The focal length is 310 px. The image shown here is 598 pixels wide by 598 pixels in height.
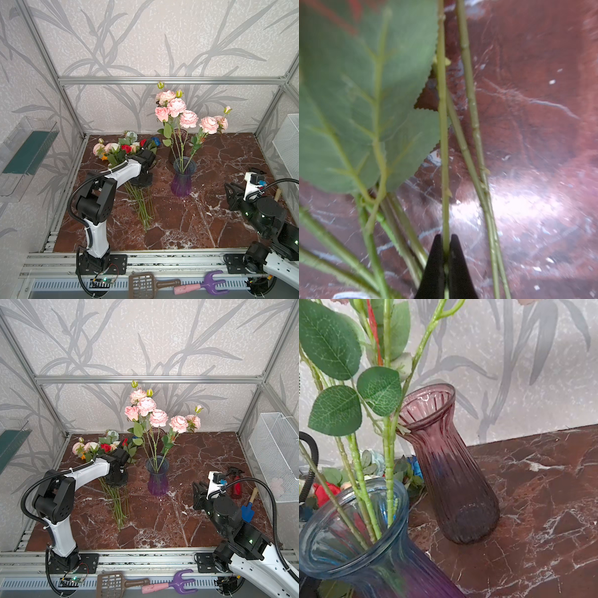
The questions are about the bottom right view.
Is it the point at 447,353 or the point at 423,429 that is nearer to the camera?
the point at 423,429

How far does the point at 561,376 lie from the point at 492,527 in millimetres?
314

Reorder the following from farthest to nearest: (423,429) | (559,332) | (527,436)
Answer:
(527,436) > (559,332) > (423,429)

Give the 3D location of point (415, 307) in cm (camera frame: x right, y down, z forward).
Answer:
(-5.8, -24.0, 63.0)

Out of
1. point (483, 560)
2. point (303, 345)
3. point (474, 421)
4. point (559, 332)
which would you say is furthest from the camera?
point (474, 421)

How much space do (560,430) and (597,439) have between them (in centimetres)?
8.1

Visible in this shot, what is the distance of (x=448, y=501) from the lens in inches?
17.96

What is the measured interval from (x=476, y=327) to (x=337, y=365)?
0.439 meters

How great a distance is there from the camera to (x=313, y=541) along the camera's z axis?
0.273 metres

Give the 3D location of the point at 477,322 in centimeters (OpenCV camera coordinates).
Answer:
(5.5, -21.1, 61.3)

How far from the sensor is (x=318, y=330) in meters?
0.223

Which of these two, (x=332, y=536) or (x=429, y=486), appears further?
(x=429, y=486)

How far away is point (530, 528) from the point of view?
46.9 centimetres

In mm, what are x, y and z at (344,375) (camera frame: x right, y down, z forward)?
(-70, -45, 230)

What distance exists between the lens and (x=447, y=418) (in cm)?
40.3

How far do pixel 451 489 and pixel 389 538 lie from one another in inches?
8.64

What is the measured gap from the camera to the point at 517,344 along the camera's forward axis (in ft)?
2.003

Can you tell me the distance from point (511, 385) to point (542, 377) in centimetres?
6.3

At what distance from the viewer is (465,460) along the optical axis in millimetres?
443

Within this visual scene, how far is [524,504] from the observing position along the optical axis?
1.680 ft

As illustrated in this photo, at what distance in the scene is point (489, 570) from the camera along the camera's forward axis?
436 millimetres

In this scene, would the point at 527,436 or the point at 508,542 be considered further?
the point at 527,436

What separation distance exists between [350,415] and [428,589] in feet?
0.528
